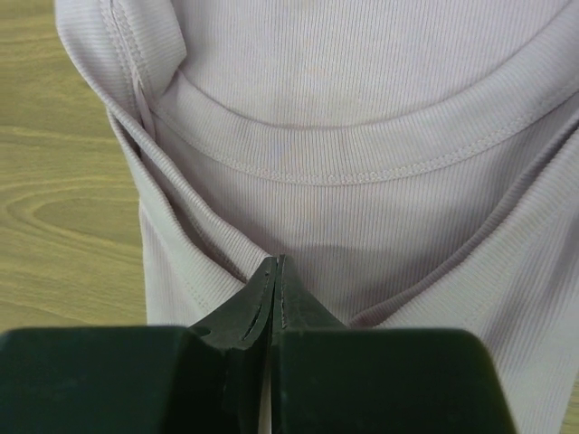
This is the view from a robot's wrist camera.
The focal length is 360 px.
| axial distance tip to the ribbed cloth at [389, 144] (cm) | 3.9 |
| TCP lateral offset to the ribbed cloth at [389, 144] (cm) | 4.6 right |
